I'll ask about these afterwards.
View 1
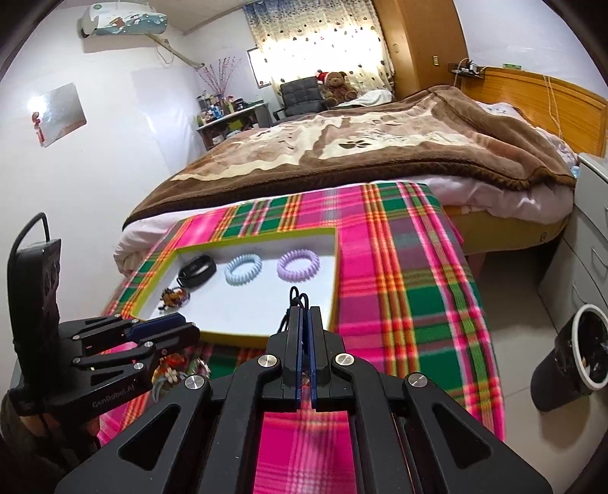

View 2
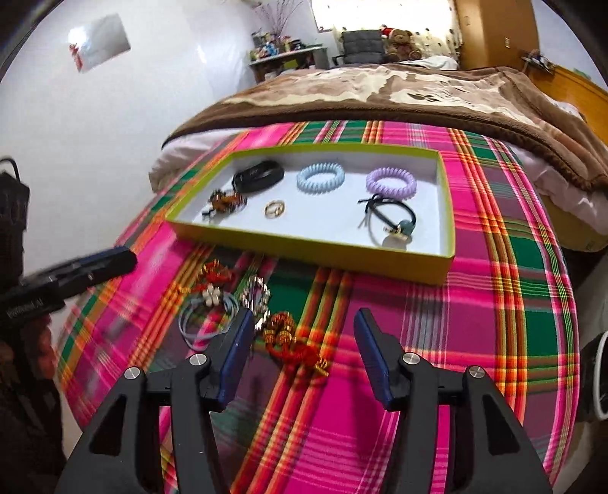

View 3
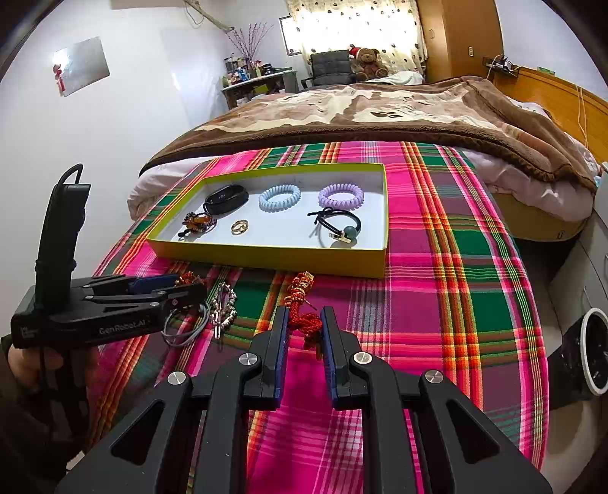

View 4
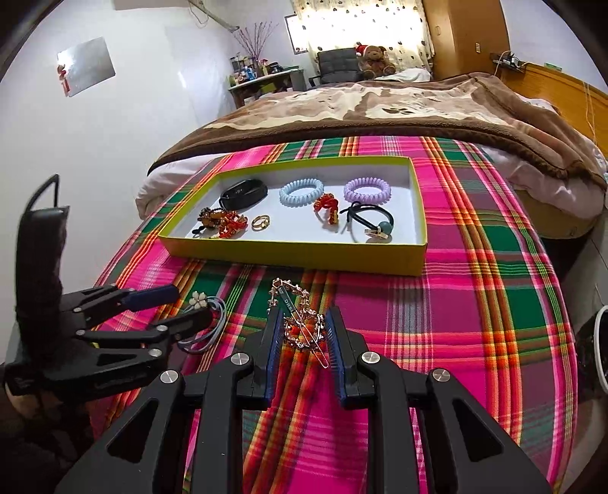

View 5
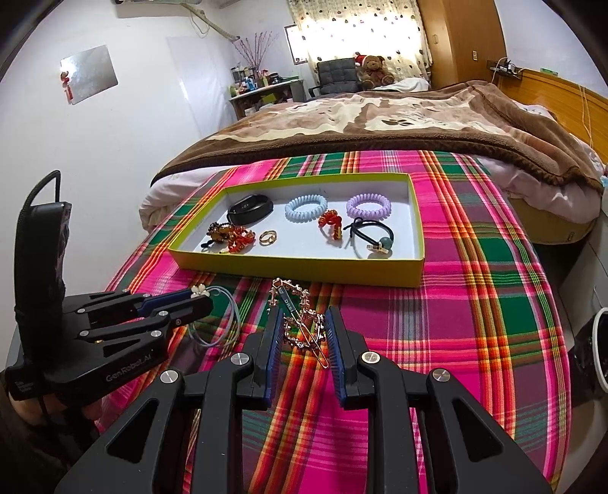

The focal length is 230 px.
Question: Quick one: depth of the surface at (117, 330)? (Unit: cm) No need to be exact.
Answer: 10 centimeters

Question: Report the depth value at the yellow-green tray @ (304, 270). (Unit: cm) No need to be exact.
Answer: 20 centimeters

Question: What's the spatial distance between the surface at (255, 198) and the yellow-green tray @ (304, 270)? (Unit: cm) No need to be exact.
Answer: 18 centimeters

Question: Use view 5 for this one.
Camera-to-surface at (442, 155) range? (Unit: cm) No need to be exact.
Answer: 34 centimeters

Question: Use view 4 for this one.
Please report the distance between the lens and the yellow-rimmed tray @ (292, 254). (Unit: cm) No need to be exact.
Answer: 19 centimeters

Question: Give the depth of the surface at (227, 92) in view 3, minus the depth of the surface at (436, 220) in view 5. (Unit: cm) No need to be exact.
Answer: 177 centimeters

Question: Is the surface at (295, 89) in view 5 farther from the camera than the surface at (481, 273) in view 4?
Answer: yes

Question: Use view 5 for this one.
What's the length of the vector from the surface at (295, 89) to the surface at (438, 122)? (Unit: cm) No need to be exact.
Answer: 185 centimeters

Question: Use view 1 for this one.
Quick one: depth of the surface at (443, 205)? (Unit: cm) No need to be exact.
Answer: 49 centimeters

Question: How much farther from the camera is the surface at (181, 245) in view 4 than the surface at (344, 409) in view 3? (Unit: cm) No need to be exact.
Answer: 16 centimeters

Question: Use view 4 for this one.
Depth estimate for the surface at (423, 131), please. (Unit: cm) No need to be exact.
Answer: 43 centimeters

